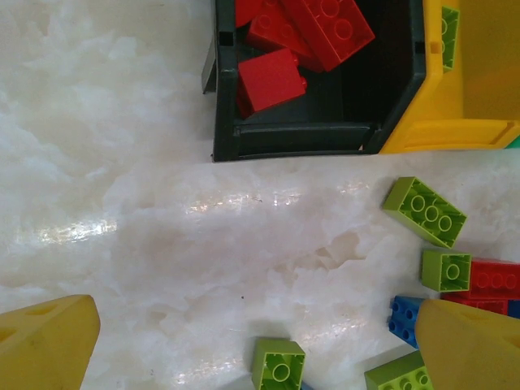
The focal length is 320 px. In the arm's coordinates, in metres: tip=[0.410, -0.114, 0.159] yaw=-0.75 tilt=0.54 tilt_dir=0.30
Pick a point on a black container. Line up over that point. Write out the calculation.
Black container: pixel (353, 106)
Where the gripper would land: (199, 246)
Offset right in the picture ~ 0.109 m
Offset up in the picture ~ 0.106 m
Picture right, in the arm's axes = (cos(yaw), sin(yaw)) = (cos(-0.75), sin(-0.75)) = (0.732, -0.682)
Picture up, in the arm's axes = (-sin(yaw), cos(yaw)) = (0.682, 0.732)
Move = offset right * picture right + offset up * picture up = 0.109 * (0.732, -0.682) + 0.106 * (0.682, 0.732) = (0.152, 0.003) m
Target = tip + move = (0.410, -0.114) + (0.152, 0.003) = (0.562, -0.111) m
Distance to move = sqrt(0.152**2 + 0.003**2) = 0.152 m
Lined up already (within 0.02 m)? 0.152 >= 0.02, so no
